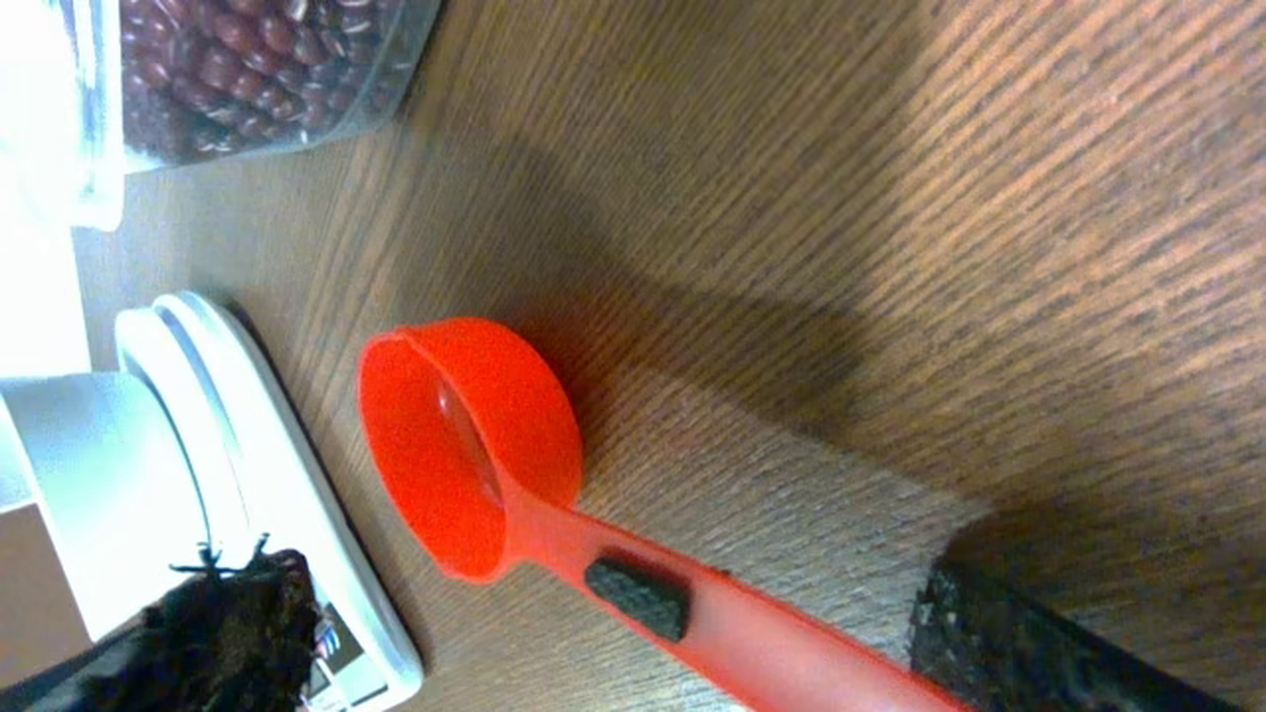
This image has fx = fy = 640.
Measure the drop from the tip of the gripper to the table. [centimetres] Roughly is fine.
3 cm
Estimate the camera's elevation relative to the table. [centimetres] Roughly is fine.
9 cm
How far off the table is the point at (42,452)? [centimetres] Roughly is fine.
8 cm
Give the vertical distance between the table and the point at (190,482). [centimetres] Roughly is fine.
4 cm
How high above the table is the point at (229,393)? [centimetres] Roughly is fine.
2 cm
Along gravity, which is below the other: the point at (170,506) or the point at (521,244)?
the point at (521,244)
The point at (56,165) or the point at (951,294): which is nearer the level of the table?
the point at (951,294)
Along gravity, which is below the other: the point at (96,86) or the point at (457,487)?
the point at (457,487)
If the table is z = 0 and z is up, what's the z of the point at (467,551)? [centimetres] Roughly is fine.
2 cm
